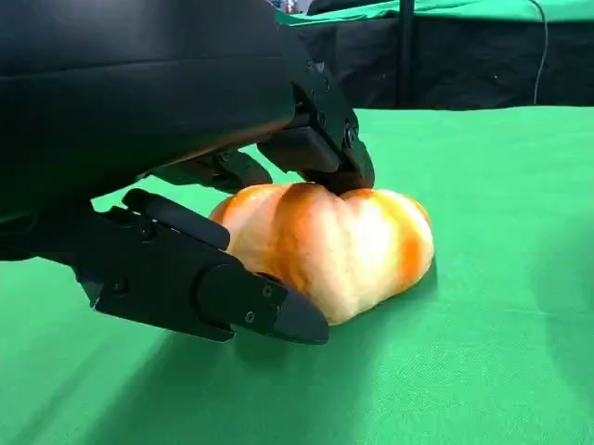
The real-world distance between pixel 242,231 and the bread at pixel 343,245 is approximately 1.5 inches.
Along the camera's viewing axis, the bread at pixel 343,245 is 5.2 inches out.
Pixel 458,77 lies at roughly 26.1 inches from the camera.
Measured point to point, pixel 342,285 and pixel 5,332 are 6.4 inches apart.
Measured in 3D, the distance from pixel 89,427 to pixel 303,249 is 3.7 inches.
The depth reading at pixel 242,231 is 5.3 inches.
